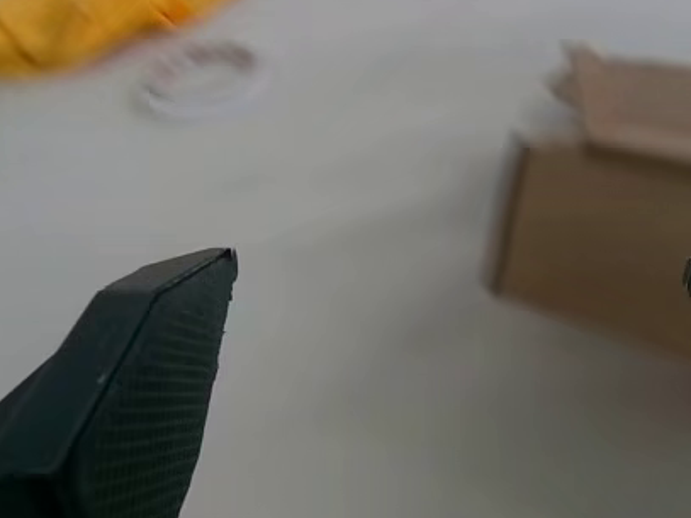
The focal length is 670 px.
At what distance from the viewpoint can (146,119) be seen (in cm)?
46.2

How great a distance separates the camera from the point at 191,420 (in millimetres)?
87

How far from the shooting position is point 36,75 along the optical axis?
21.58 inches

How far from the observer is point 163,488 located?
0.258ft

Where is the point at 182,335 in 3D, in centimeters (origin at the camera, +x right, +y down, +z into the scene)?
(-1.9, 0.9, 8.3)

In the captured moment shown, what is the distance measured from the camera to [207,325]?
0.09 meters

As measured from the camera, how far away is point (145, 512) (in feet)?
0.24

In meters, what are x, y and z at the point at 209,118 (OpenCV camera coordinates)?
(-0.089, -0.093, 0.449)

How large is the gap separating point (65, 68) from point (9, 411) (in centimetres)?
52.6

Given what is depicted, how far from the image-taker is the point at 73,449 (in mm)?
62

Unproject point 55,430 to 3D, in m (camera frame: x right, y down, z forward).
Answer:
(-0.026, 0.015, 0.063)

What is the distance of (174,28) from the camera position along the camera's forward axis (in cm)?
55.2

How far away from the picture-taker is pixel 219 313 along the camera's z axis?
101 millimetres
